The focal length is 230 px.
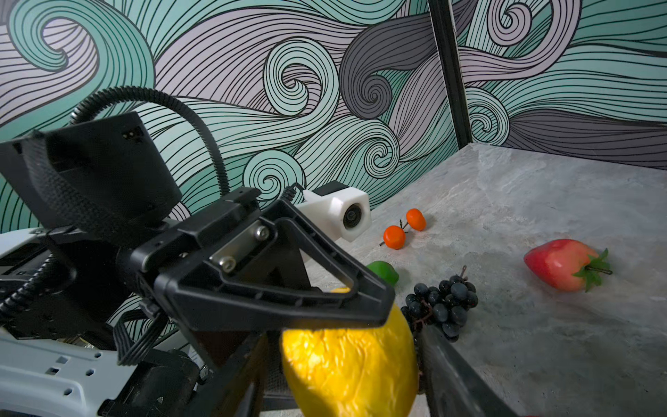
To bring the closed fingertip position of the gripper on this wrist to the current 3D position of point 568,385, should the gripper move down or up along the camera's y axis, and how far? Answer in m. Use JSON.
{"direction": "down", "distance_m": 0.114}

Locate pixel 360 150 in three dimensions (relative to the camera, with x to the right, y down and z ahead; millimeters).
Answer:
(55, -138, 627)

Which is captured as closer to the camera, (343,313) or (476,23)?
(343,313)

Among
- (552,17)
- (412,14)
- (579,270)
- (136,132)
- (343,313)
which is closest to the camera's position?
(343,313)

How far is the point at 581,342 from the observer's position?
0.820 feet

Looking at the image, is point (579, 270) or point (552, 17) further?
point (552, 17)

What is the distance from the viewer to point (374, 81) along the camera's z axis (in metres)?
0.577

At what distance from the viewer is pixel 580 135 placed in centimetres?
44.4

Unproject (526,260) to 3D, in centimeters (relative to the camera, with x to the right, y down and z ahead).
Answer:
(25.8, 7.0, 32.4)

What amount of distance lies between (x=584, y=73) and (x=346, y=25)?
45.1cm

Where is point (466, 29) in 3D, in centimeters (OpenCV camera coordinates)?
(29.5, -38.5, 54.6)

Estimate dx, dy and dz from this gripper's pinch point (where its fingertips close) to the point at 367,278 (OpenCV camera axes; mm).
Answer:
(11, -23, 2)

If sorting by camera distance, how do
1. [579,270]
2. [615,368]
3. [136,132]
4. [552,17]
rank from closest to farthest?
1. [136,132]
2. [615,368]
3. [579,270]
4. [552,17]

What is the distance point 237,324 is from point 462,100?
0.741m

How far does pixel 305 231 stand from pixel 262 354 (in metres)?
0.052

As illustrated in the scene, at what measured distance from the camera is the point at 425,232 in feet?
1.571

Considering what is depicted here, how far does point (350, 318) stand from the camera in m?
0.081

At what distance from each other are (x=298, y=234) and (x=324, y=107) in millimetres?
501

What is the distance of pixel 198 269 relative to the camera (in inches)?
3.71

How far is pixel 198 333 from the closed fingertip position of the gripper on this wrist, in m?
0.059

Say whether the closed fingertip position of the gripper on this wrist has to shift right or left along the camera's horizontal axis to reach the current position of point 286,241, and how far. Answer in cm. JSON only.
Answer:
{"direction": "left", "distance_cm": 2.8}

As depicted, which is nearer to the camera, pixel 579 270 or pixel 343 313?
pixel 343 313

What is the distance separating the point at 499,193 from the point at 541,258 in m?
0.214

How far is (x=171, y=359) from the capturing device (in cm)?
29.4

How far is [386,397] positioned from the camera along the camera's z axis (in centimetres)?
7.7

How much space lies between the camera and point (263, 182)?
1.879 ft

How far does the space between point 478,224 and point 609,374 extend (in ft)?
0.796
